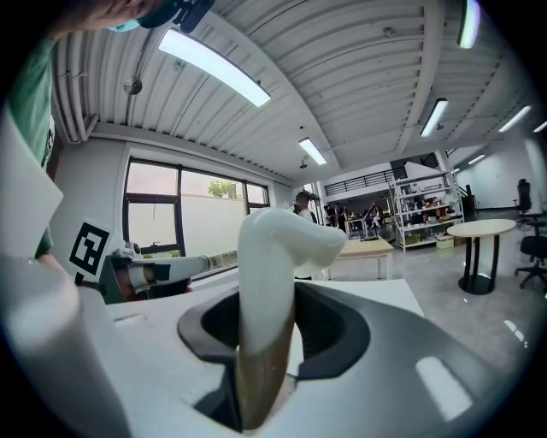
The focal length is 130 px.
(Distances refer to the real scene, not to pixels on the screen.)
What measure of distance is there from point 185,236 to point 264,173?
2544 mm

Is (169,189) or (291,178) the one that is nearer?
(169,189)

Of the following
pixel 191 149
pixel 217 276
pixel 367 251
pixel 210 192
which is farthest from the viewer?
pixel 210 192

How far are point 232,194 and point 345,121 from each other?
290.6cm

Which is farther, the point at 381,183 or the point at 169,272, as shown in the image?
the point at 381,183

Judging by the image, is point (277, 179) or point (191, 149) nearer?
point (191, 149)

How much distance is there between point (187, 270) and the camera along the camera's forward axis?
5.73 inches

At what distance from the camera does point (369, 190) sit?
4.500m

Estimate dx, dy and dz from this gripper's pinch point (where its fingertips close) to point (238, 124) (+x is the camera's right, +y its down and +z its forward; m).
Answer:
(-0.575, -1.580, 1.665)

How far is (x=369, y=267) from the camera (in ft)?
7.348

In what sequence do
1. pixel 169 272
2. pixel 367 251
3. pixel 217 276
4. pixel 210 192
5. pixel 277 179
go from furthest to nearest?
pixel 277 179 > pixel 210 192 > pixel 217 276 > pixel 367 251 > pixel 169 272

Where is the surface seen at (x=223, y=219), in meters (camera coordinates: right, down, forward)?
(-1.136, 0.017, 2.780)

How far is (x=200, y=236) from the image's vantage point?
228.9 centimetres

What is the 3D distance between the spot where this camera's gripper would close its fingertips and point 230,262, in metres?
2.974

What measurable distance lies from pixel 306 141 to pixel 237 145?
4.395ft

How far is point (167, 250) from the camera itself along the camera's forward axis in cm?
173.4

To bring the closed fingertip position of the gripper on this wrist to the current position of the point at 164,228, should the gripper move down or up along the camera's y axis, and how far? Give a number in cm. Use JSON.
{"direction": "down", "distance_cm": 11.6}

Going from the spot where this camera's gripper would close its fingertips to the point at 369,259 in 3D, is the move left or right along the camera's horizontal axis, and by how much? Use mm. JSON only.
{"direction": "right", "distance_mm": 2345}

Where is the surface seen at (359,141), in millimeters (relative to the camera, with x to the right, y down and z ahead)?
(2035, -1839, 2462)

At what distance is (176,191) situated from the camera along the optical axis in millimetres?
1964

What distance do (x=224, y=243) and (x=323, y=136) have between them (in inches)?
115.82

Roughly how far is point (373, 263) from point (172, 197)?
427.4 centimetres

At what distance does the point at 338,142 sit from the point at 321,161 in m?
0.634

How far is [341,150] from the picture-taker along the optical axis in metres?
2.855

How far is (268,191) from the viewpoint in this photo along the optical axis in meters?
4.024

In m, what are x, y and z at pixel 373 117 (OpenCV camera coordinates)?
(1.857, -1.879, 1.651)

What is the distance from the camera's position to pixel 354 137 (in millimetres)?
2316
